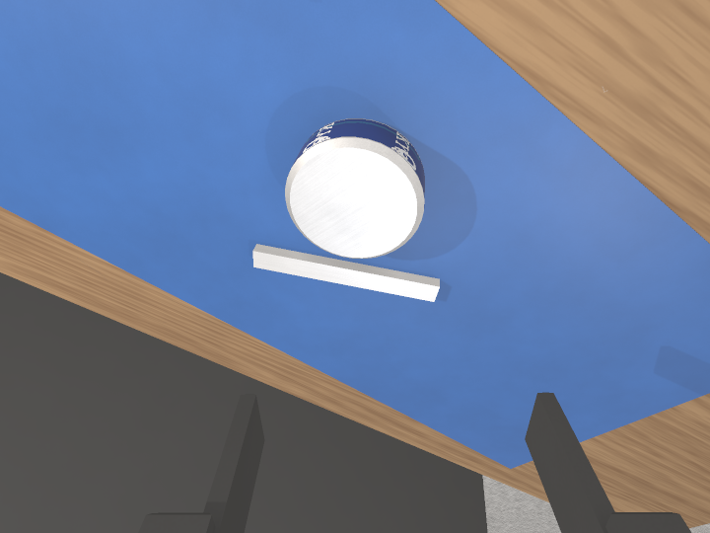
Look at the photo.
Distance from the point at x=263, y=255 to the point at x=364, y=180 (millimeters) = 119
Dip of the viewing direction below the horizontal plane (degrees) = 49
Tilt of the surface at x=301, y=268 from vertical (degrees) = 90
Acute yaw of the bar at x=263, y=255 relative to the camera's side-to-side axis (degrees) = 8
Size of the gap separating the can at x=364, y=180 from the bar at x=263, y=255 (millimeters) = 30
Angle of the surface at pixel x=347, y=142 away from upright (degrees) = 44
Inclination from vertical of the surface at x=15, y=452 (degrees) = 0
